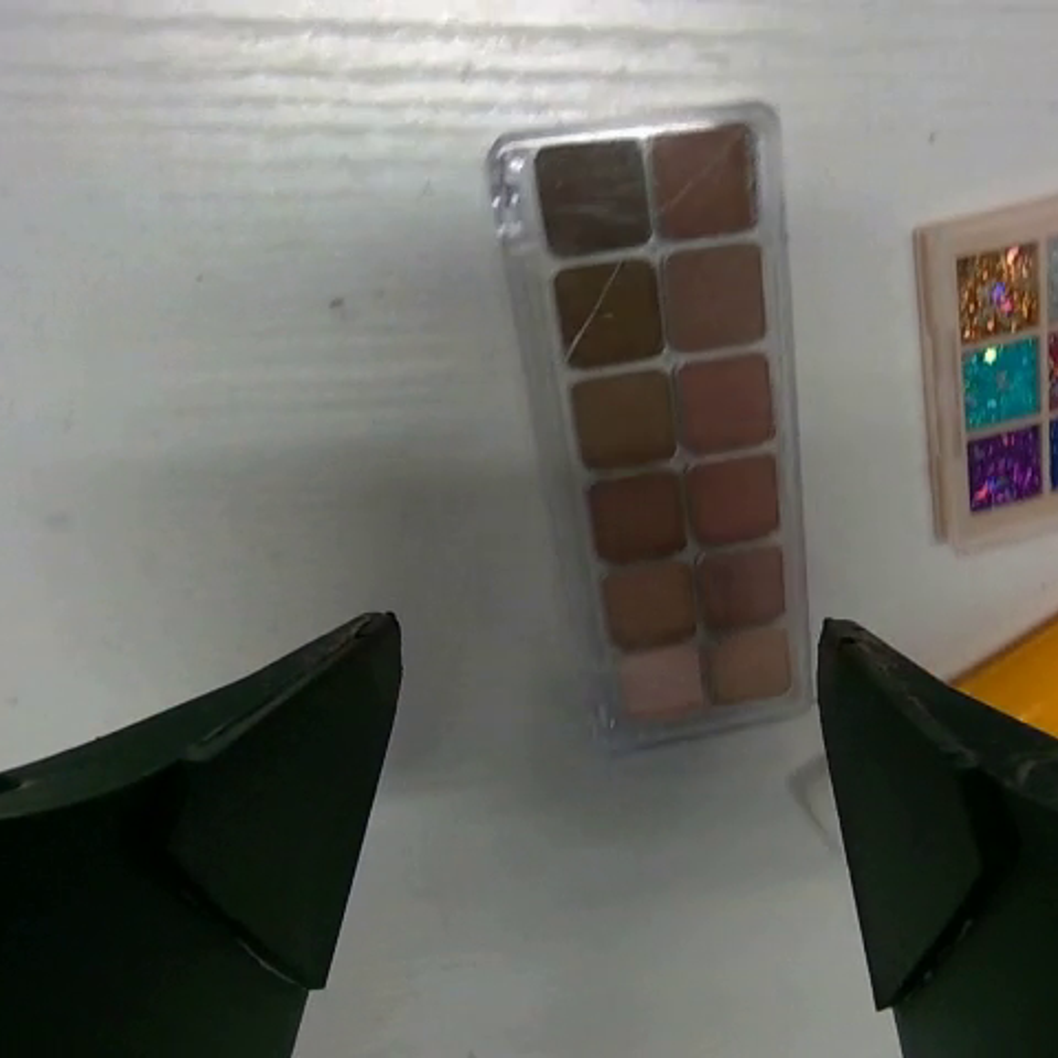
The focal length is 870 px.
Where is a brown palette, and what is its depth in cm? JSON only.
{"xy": [644, 230], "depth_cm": 16.1}
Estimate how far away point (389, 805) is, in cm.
20.5
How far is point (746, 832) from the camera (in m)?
0.224
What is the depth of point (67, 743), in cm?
18.6
